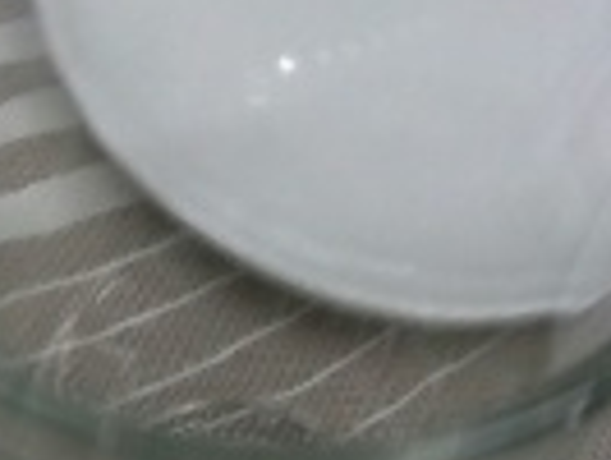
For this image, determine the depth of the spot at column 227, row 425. 17.0 cm
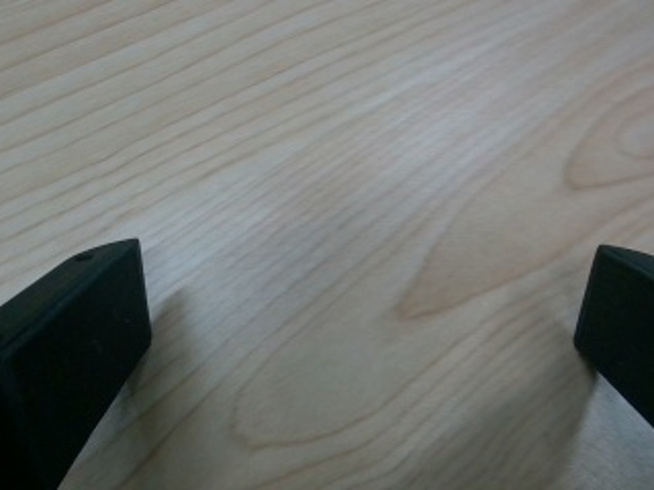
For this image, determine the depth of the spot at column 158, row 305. 9.9 cm
